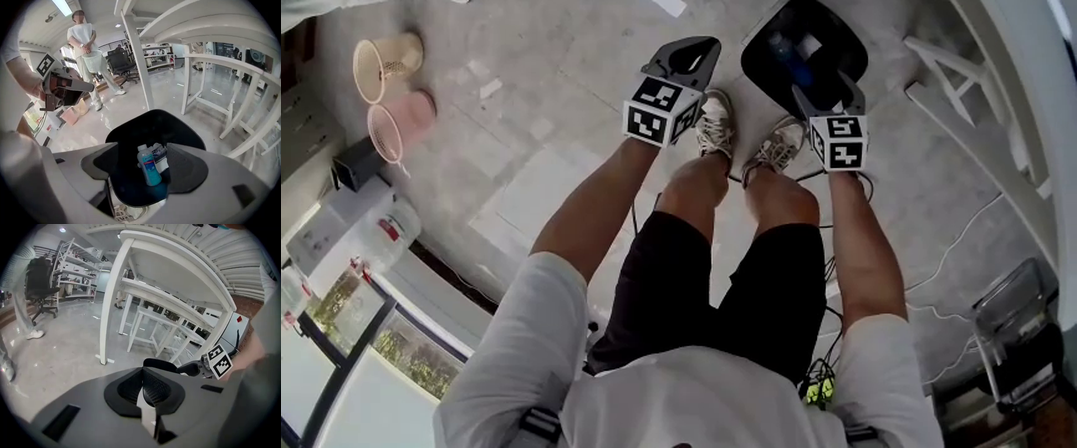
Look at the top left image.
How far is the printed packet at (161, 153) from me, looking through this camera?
0.280m
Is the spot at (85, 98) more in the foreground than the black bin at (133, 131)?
no
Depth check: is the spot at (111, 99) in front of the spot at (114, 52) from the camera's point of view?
yes
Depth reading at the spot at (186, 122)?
0.438m
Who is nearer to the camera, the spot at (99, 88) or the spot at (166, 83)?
the spot at (166, 83)
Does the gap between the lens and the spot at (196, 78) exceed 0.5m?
yes
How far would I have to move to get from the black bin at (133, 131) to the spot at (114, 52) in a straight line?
2.345m
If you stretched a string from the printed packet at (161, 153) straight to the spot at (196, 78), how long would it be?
1.535m
